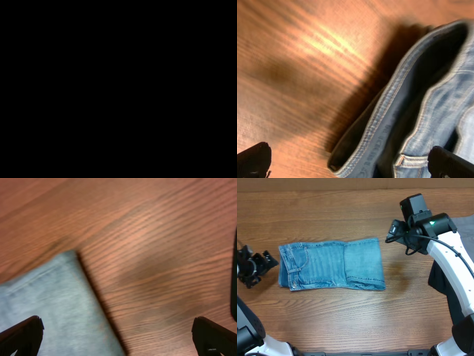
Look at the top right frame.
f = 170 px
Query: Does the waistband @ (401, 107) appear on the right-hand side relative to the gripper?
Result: yes
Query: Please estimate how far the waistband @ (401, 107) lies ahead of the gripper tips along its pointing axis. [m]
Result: 0.058 m
